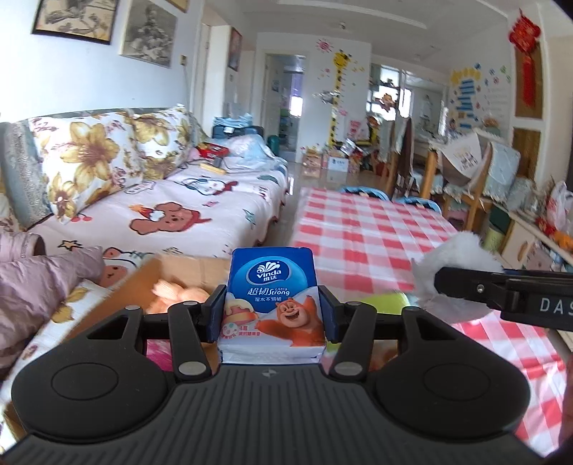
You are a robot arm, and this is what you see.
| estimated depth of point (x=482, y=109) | 198.0 centimeters |
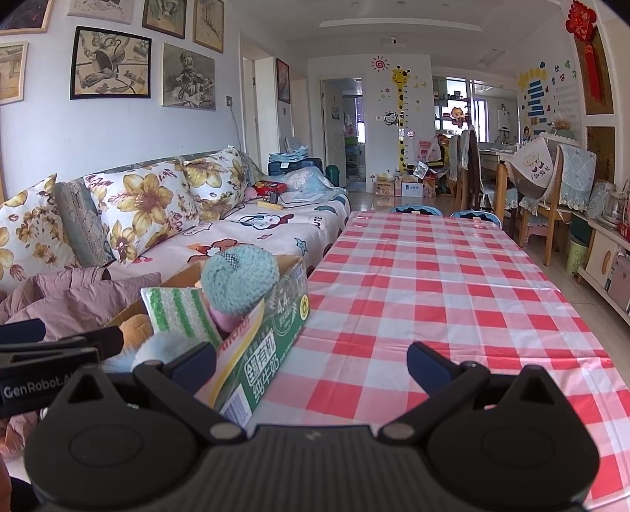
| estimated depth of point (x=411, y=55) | 338.2 centimeters |
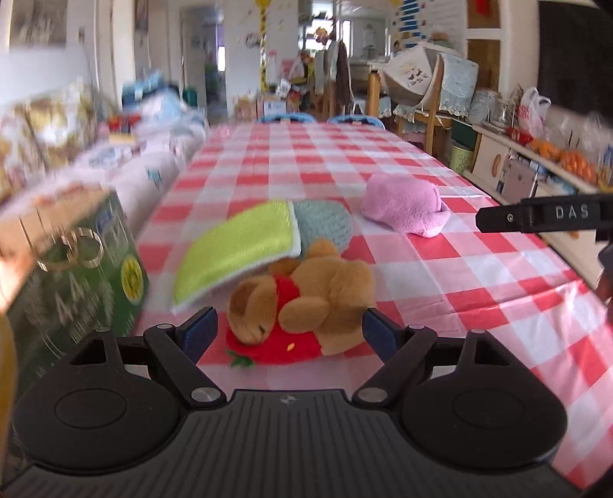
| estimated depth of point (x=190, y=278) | 22.9 centimeters |
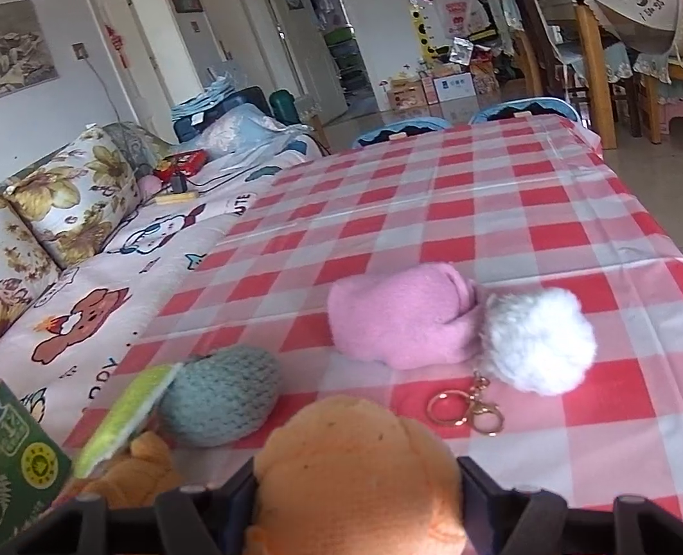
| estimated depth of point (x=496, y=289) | 38.8 centimeters |
